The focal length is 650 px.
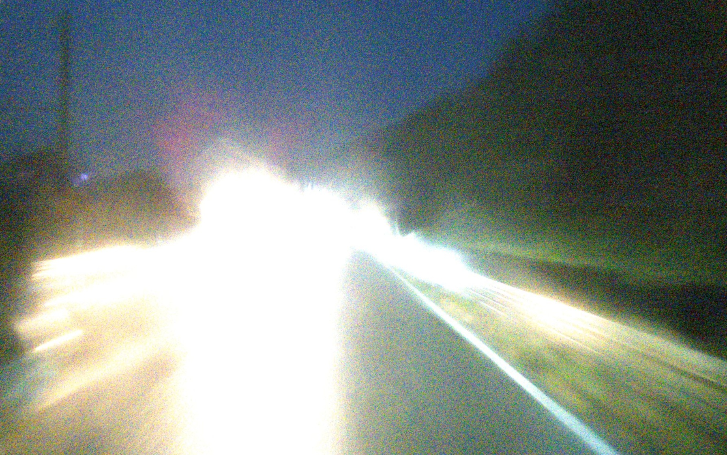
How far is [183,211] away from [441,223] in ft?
55.1

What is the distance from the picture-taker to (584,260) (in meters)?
13.4

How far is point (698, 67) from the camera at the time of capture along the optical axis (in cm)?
1812

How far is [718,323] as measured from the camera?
744 centimetres

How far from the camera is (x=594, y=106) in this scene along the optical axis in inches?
926

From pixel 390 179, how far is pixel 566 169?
190 feet

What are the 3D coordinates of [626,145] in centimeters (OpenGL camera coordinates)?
(719, 213, -1788)

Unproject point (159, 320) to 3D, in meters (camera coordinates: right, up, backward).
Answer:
(-3.38, -1.48, -10.89)

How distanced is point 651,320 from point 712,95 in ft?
22.4

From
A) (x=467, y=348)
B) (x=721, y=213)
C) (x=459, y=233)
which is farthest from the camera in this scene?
(x=459, y=233)

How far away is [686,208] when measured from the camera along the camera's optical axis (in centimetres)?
1307

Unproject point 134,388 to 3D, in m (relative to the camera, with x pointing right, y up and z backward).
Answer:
(-2.19, -1.47, -6.27)

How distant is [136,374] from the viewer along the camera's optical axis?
6917mm

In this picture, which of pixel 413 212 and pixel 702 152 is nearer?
pixel 702 152

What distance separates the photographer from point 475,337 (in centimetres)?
961

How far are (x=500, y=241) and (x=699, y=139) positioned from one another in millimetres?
8821

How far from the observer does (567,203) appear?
2156 cm

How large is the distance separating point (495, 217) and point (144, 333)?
23.0 meters

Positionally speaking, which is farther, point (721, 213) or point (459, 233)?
point (459, 233)

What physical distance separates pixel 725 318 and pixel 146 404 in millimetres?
6248

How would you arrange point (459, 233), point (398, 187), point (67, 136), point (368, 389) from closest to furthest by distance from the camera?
point (368, 389)
point (67, 136)
point (459, 233)
point (398, 187)

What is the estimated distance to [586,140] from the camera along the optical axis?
20329mm

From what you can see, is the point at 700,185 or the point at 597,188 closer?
the point at 700,185
